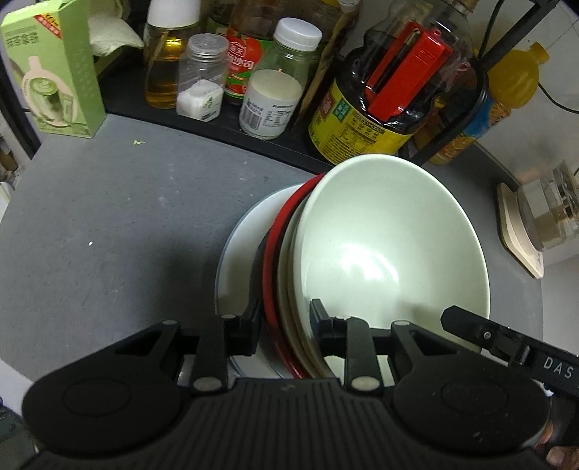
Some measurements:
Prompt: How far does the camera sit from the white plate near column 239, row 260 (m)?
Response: 0.193 m.

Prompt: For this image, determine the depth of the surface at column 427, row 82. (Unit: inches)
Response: 7.2 in.

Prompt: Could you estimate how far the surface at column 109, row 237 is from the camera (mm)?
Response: 199 mm.

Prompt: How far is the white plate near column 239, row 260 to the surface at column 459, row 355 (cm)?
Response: 15.8 cm.

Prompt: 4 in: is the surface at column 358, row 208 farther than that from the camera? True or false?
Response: True.

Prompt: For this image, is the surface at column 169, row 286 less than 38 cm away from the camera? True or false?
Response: True.

